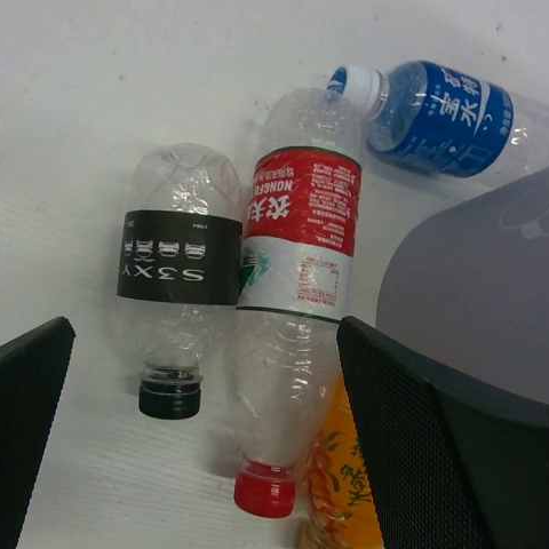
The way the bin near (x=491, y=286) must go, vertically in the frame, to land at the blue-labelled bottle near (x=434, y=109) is up.
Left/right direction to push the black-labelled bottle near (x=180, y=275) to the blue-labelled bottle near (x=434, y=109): right.
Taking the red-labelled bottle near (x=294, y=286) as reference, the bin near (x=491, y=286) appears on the right side in the photo.
